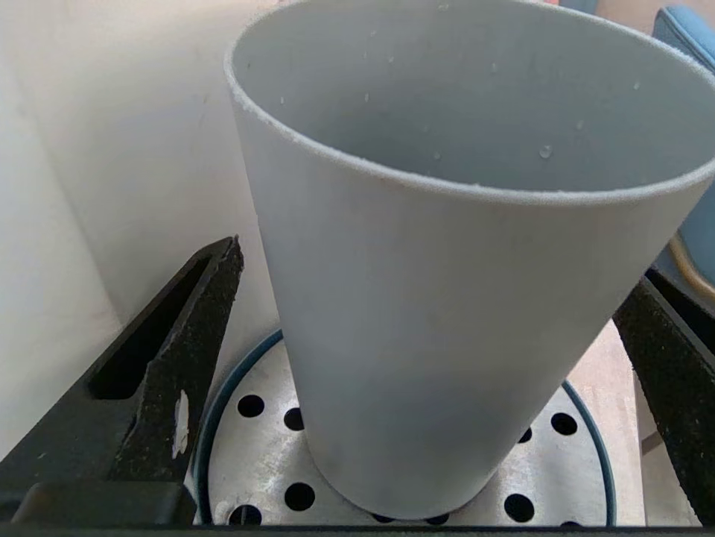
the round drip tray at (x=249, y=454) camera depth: 14.0 cm.
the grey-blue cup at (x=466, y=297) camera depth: 5.4 cm.
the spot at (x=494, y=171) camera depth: 11.1 cm.
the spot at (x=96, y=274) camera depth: 8.6 cm.
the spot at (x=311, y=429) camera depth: 11.2 cm.
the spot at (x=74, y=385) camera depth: 8.4 cm.
